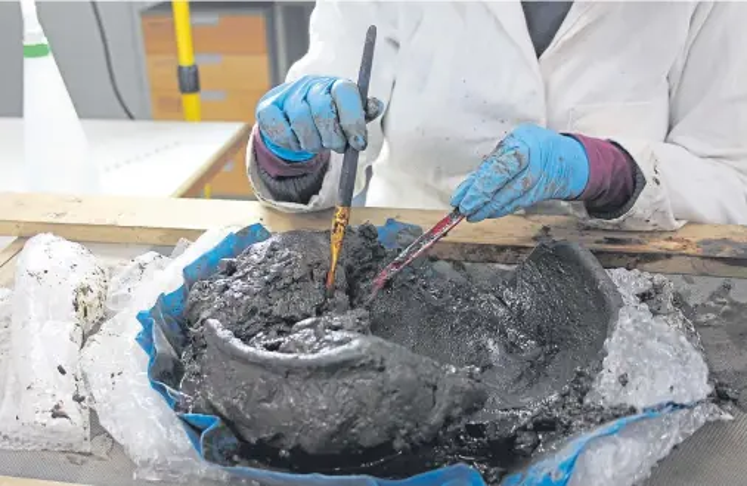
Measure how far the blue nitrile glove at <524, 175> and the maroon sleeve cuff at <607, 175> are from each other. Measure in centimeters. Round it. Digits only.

10

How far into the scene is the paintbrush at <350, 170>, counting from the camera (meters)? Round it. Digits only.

1.01

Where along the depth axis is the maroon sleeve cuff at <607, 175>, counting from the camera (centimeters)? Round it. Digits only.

108

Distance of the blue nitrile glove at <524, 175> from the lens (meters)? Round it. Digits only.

1.03

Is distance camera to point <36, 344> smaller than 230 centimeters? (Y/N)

Y.

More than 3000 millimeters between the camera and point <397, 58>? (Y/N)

N.

